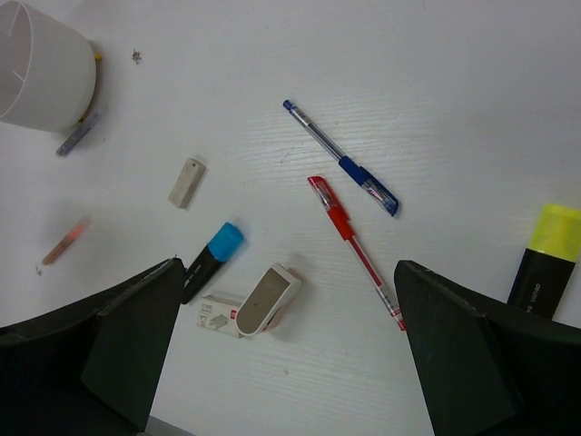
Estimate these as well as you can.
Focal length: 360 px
Q: How far away is the beige eraser located at (192,172) from the hand's fingertips, in inches? Roughly is fine.
A: 10 inches
Q: right of the claw: the red pen located at (320,185)? (yes/no)
A: yes
Q: By how much should the gripper move forward to bring its tips level with the blue-capped marker located at (229,238), in inches? Roughly is fine.
A: 5 inches
Q: Does the blue pen located at (359,174) lie on the left-hand or right-hand side of the gripper?
A: right
Q: Side offset from my fingertips to the blue-capped marker located at (229,238), in inches? Roughly is fine.
A: left by 2 inches
